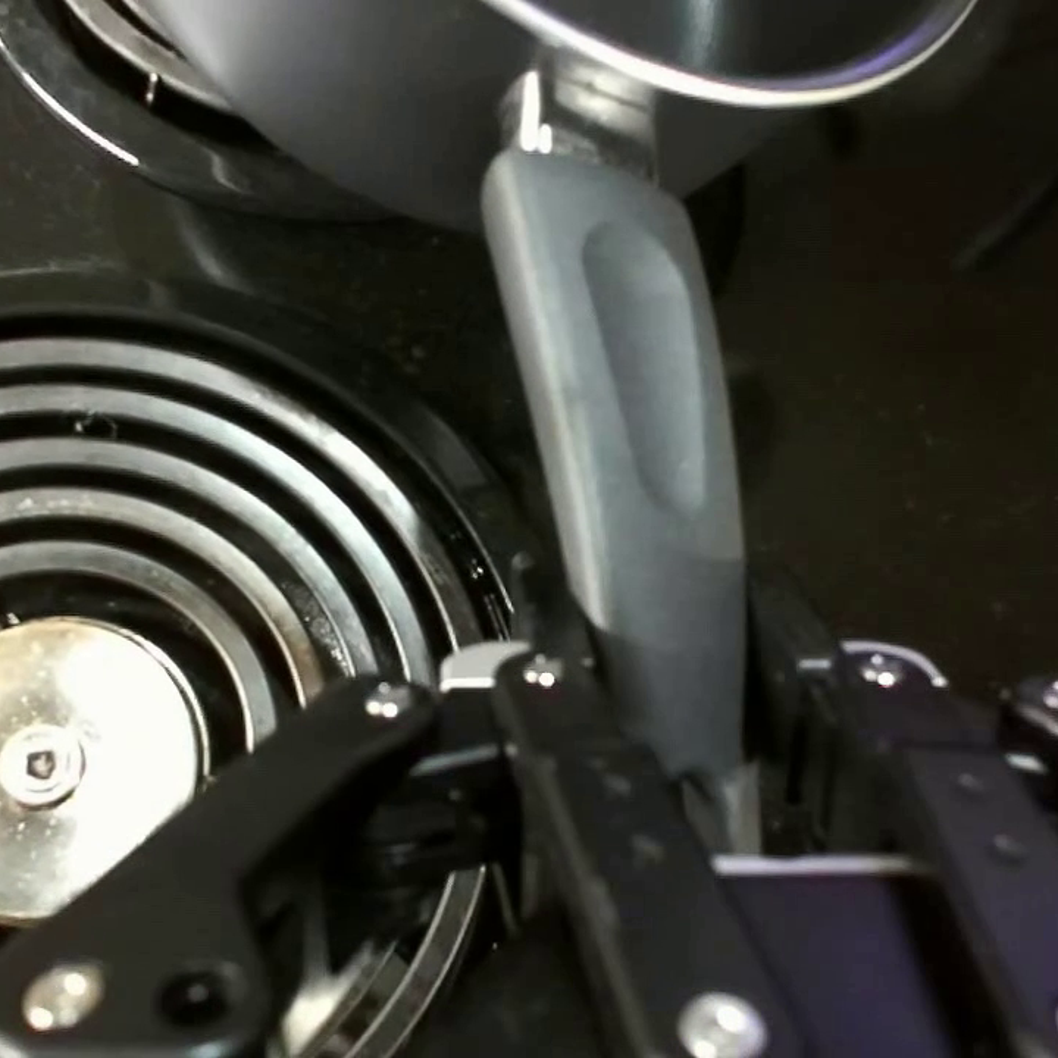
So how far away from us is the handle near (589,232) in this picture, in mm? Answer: About 168 mm.
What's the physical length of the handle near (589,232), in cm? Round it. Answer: It measures roughly 10 cm.
